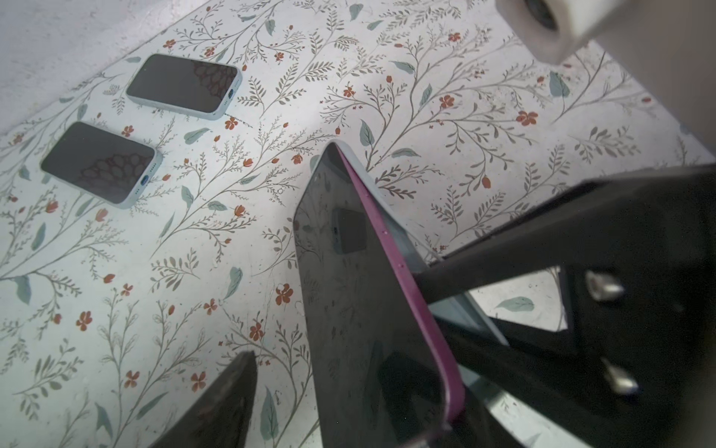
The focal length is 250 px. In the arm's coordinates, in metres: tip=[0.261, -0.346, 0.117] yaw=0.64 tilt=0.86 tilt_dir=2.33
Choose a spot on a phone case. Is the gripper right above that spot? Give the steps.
Phone case: pixel (210, 115)
Spot straight below the gripper: (355, 348)
Error right in the picture ≈ -0.163 m
Error up in the picture ≈ 0.237 m
Picture right, in the arm's axes = (cos(yaw), sin(yaw)) = (cos(0.64), sin(0.64)) = (0.802, 0.597)
Picture up, in the arm's axes = (-sin(yaw), cos(yaw)) = (-0.597, 0.802)
Move = error right × picture right + error up × picture up = -0.163 × (0.802, 0.597) + 0.237 × (-0.597, 0.802) = (-0.272, 0.093) m
New position = tip + move = (0.261, -0.346) + (-0.272, 0.093) = (-0.011, -0.253) m
Distance to move = √((-0.272)² + 0.093²) = 0.287 m
Lined up (within 0.02 m)? 0.287 ≥ 0.02, so no
